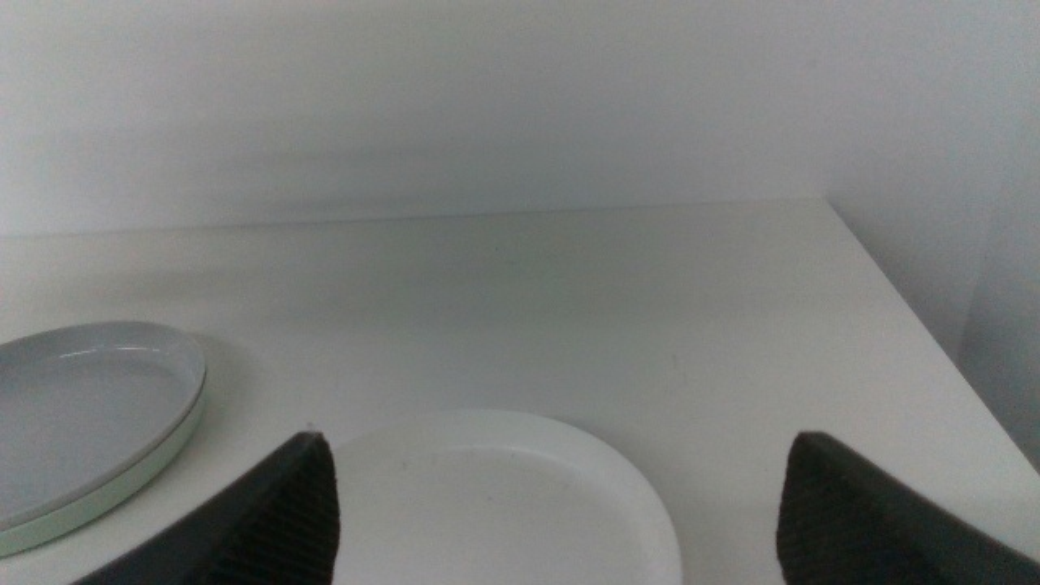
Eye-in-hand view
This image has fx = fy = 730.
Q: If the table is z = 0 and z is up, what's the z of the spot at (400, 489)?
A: 0.0 centimetres
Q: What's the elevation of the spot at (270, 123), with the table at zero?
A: 9.3 centimetres
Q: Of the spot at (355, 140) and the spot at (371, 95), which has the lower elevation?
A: The spot at (355, 140)
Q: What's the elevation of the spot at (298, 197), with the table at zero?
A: 2.7 centimetres
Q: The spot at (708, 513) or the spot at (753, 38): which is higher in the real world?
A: The spot at (753, 38)
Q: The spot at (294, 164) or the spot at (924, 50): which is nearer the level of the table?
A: The spot at (294, 164)
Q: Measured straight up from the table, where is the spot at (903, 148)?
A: 4.4 centimetres
